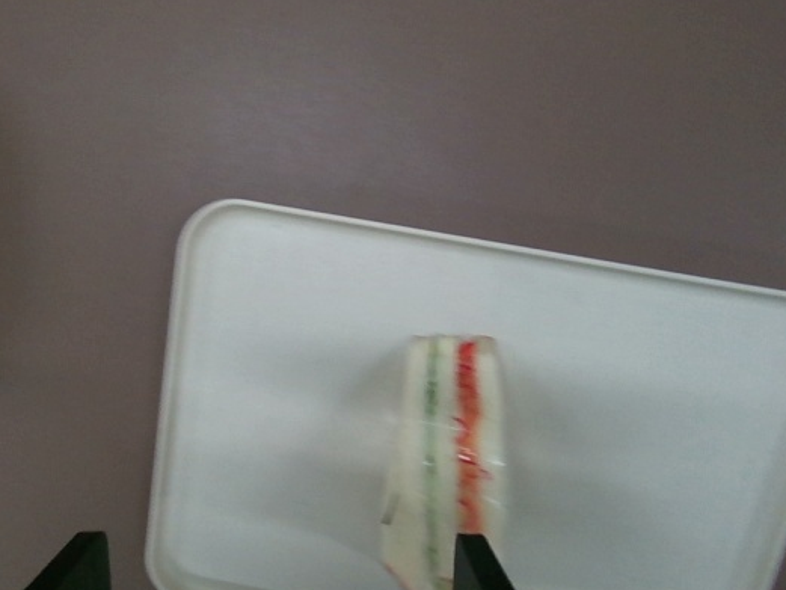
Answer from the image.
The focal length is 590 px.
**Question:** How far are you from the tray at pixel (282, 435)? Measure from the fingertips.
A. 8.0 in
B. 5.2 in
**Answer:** A

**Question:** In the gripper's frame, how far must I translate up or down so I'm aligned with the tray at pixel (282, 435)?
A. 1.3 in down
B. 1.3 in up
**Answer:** A

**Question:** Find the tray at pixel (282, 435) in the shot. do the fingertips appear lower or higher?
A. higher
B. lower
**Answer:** B

